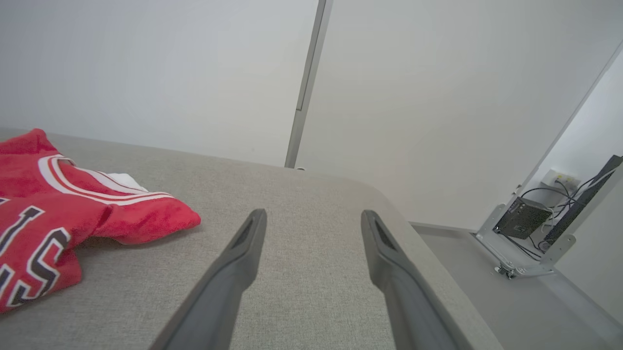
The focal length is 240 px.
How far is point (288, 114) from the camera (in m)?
0.66
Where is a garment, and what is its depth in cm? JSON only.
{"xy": [65, 204], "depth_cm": 19.0}
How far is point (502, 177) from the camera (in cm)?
87.0
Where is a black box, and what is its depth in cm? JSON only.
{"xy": [526, 214], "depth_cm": 110.3}
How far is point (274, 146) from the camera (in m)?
0.70
